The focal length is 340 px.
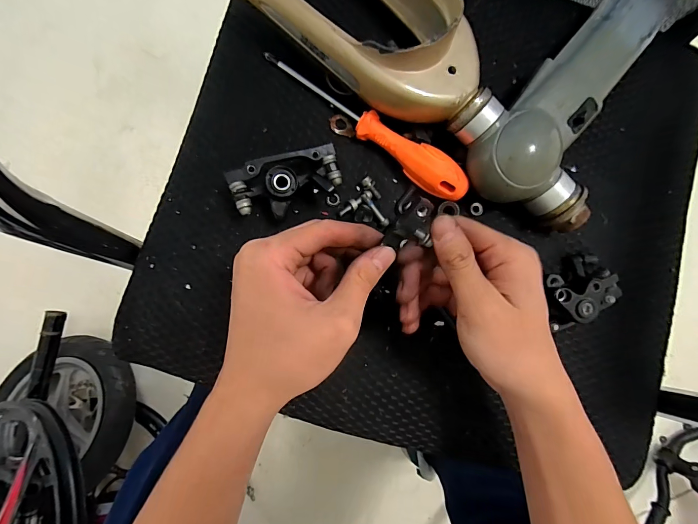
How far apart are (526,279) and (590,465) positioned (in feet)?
0.37

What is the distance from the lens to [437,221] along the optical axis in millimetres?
201

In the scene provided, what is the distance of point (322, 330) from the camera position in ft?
0.58

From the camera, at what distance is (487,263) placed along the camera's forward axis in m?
0.21

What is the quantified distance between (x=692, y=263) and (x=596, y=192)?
0.76 metres

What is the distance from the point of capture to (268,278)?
0.18m

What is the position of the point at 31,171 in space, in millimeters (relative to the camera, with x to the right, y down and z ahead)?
(-656, -188, 701)

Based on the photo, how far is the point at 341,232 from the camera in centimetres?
20.6

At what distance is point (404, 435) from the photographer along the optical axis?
28.6 cm

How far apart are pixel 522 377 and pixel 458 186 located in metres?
0.15

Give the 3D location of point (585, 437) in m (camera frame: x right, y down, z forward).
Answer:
(0.137, 0.101, 0.196)

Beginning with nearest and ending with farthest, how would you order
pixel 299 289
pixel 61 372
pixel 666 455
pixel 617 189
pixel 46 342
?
1. pixel 299 289
2. pixel 617 189
3. pixel 46 342
4. pixel 61 372
5. pixel 666 455

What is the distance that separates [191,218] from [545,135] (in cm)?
28.6

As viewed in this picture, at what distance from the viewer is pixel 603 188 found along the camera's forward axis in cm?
30.8

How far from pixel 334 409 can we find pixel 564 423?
164mm

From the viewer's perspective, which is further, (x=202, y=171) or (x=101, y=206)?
(x=101, y=206)

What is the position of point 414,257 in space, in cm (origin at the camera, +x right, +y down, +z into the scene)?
(4.2, -0.3, 21.9)

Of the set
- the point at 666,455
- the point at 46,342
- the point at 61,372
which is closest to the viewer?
the point at 46,342

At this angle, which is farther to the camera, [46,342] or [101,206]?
[101,206]

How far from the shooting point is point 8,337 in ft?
2.44

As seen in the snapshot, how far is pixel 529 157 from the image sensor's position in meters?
0.25

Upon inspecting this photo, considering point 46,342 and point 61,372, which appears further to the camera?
point 61,372

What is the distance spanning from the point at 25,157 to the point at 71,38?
0.26 metres
